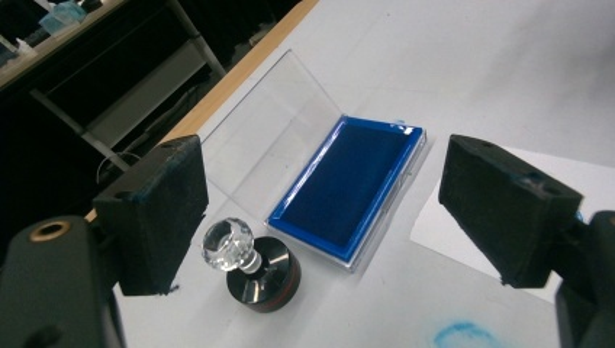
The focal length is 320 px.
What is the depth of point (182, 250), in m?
0.09
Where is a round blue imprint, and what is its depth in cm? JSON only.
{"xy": [464, 334], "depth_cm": 18.0}
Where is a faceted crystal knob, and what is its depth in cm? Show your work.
Pixel: (229, 253)
Edges: (205, 258), (253, 240)
Span in the image = sqrt((253 - 205)^2 + (258 - 240)^2) = 51 px
Real span ≈ 3.1 cm
Distance = focal length * real span / span in the image = 320 * 3.1 / 51 = 19.5 cm
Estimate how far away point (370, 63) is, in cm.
38.7
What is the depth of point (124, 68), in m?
1.55
